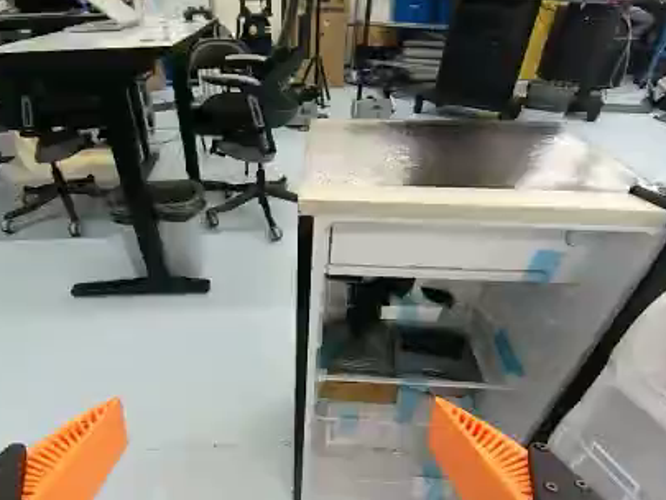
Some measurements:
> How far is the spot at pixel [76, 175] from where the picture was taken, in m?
The spot at pixel [76, 175] sits about 2.497 m away.
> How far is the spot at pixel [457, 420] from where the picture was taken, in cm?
Estimated at 15.7 cm.
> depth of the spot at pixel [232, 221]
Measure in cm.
Estimated at 217.0 cm.
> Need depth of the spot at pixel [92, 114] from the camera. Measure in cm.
About 179.6 cm from the camera.
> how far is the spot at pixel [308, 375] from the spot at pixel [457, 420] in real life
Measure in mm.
About 500 mm apart.
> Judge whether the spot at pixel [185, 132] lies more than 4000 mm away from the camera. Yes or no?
no
